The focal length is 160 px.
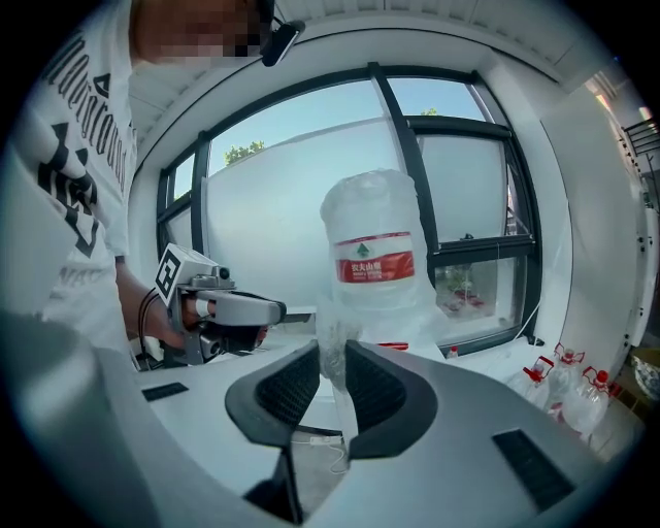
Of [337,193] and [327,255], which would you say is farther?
[327,255]

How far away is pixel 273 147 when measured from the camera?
38.03 inches

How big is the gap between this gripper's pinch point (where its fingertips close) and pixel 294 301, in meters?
1.027

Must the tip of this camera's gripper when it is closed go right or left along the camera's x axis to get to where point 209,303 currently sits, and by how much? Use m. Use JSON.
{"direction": "left", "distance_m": 0.140}

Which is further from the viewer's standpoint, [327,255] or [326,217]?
[327,255]

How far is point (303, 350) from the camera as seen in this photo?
9.3cm

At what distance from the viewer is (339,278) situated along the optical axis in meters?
0.410

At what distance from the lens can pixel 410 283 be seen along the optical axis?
12.78 inches

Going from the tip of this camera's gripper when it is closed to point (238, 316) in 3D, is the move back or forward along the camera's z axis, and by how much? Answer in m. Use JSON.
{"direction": "forward", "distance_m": 0.048}

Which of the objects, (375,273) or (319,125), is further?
(319,125)

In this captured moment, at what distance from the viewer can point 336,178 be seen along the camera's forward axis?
907 millimetres

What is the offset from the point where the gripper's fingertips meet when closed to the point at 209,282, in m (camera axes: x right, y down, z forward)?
(-0.164, -0.029, 0.077)

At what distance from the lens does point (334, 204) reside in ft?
1.240

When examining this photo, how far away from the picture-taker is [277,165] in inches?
38.36

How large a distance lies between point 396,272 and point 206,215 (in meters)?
1.615

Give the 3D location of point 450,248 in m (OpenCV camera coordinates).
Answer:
(0.654, -0.094, 0.753)

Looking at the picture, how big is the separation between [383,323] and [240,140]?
167.1 cm

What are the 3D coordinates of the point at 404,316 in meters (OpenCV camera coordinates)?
(0.162, 0.116, 0.326)

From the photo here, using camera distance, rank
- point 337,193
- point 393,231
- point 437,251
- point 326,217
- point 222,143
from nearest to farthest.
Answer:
point 393,231 → point 337,193 → point 326,217 → point 437,251 → point 222,143

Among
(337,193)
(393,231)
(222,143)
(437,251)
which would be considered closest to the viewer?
(393,231)

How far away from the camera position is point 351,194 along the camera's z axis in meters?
0.342

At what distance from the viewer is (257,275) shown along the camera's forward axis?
111.3cm

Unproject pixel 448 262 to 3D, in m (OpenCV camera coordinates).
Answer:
(0.647, -0.013, 0.764)

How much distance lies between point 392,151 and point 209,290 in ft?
3.682

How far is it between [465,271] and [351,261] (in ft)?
3.559

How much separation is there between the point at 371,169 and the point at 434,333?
3.020 ft

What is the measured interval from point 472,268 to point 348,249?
3.766 feet
